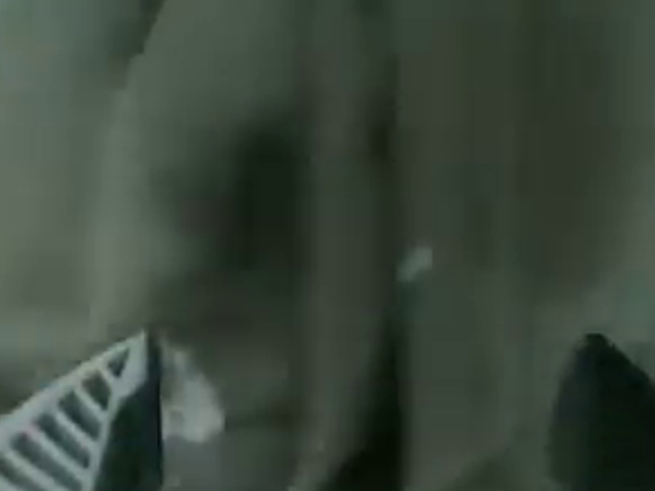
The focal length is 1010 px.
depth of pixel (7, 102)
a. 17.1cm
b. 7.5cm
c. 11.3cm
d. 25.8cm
a
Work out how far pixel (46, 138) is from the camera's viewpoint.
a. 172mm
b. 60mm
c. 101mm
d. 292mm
a
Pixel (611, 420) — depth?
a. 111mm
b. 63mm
a
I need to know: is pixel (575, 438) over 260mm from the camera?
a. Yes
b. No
b
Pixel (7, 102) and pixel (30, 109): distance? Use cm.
0.4cm
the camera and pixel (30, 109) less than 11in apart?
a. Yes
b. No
a
